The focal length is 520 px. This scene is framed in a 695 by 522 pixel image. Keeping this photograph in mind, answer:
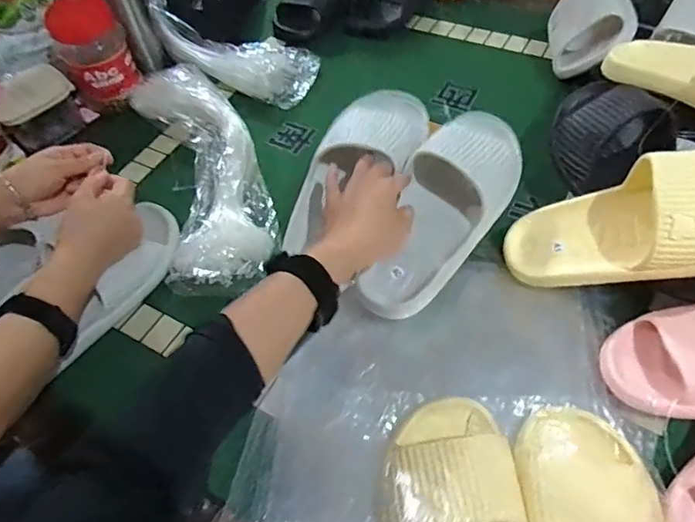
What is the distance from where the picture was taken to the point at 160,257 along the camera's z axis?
0.580 metres

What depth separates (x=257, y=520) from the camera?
406 millimetres

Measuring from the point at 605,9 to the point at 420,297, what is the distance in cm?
49.0

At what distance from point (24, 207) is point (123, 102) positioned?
9.87 inches

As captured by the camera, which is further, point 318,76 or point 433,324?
point 318,76

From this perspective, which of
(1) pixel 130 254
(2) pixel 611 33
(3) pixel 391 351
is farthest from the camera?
(2) pixel 611 33

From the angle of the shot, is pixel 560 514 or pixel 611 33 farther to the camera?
pixel 611 33

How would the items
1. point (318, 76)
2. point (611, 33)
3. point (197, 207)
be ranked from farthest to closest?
point (318, 76) > point (611, 33) > point (197, 207)

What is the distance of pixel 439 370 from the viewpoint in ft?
1.636

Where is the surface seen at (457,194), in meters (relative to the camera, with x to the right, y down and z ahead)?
(0.112, -0.066, 0.533)

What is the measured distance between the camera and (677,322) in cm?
46.5

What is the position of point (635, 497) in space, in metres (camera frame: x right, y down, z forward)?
(0.219, 0.181, 0.390)

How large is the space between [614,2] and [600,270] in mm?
412

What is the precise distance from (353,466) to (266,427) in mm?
84

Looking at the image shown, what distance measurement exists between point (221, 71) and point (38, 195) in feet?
1.102

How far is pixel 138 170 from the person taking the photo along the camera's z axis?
68.9 cm

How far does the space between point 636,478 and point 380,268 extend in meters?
0.278

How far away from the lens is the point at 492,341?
0.524 meters

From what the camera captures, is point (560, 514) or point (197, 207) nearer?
point (560, 514)

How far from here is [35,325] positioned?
43.9 centimetres

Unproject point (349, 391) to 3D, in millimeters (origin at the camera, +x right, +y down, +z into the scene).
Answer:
(1, 120, 470)

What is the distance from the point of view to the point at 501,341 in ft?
1.714

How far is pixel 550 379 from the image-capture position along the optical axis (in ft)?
1.595
